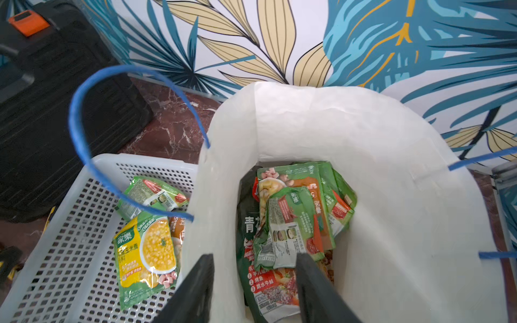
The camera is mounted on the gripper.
In gripper-forward terms, how far away is the white holey basket near (69, 223) from the tips?

189 millimetres.

What's the straight-line gap from fingertip to the dark-green pouch near (246, 223)?

250 millimetres.

The blue checkered paper bag near (391, 168): still ahead of the fingertips after they advance 100 millimetres in the direction they face? Answer yes or no.

Yes.

